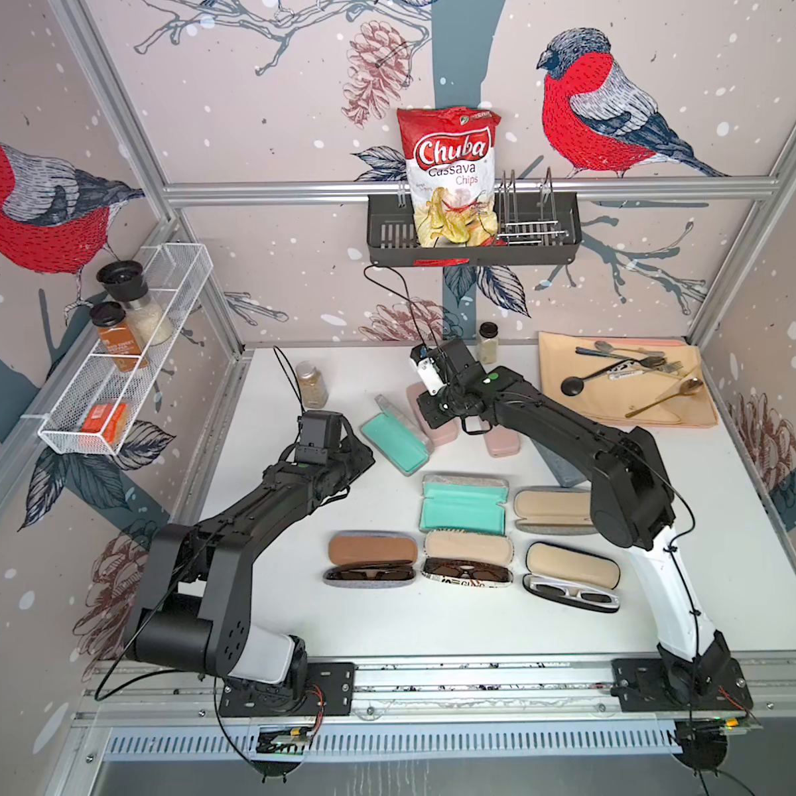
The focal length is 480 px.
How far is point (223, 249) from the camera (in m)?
1.073
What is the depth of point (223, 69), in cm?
81.3
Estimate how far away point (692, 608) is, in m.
0.628
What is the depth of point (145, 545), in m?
0.911
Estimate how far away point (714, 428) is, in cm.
106.7
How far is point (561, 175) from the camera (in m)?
0.972
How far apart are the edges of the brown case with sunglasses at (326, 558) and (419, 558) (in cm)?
16.9
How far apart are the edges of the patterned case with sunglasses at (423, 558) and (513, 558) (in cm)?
16.2
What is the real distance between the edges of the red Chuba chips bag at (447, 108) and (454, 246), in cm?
23.0
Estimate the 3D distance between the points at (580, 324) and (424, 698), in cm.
90.1
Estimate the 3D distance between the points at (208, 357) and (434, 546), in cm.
71.9
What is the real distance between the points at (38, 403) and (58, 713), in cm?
45.4
